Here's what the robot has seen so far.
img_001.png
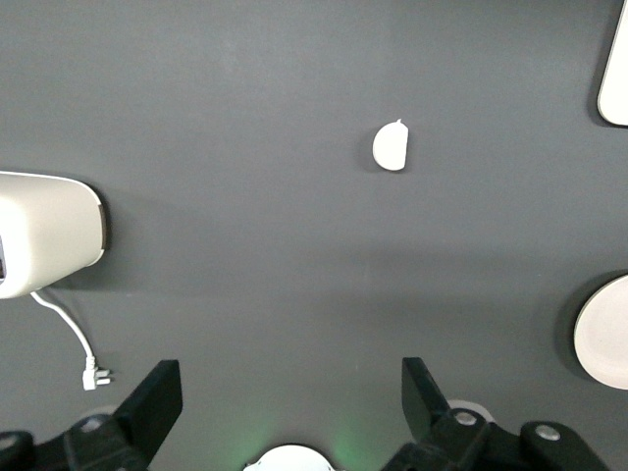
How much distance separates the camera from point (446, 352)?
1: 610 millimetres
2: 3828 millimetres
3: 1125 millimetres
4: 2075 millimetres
1
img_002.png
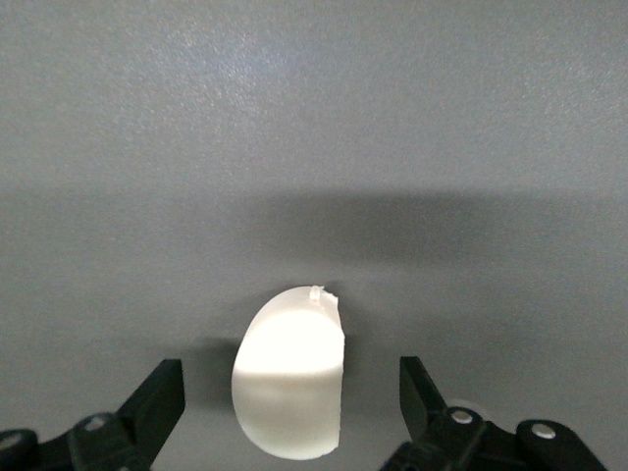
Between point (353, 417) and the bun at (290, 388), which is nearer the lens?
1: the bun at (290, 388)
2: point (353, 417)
1
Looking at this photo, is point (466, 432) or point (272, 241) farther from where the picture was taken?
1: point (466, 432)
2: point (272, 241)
2
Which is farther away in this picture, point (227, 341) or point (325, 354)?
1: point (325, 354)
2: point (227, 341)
2
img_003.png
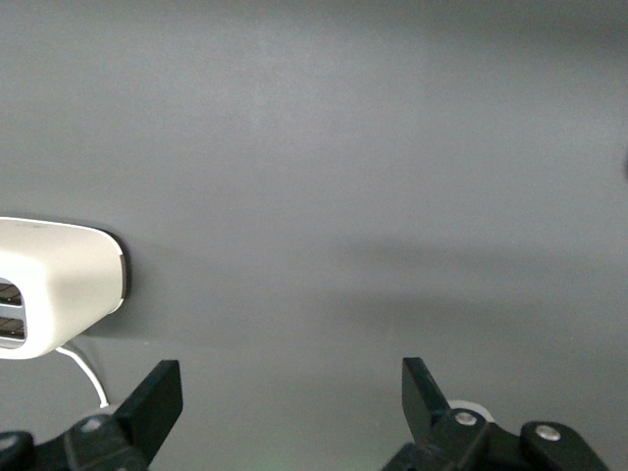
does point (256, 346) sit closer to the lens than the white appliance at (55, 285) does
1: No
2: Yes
1
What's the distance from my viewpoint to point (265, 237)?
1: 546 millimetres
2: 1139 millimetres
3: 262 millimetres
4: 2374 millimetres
1
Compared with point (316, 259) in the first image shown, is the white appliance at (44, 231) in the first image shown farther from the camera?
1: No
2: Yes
1
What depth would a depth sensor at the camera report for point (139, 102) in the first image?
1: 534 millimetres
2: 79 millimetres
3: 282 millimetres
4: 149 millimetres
1
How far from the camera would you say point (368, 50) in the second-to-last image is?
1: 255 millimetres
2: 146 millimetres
2
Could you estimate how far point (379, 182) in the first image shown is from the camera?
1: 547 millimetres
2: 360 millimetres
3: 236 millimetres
1
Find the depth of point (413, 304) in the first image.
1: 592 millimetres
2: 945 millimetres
1
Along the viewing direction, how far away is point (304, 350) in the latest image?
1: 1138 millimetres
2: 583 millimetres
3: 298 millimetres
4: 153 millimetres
2
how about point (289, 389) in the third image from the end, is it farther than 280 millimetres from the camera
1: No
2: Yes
2
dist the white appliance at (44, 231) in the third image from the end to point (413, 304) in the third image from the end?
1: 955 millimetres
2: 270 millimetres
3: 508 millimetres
3
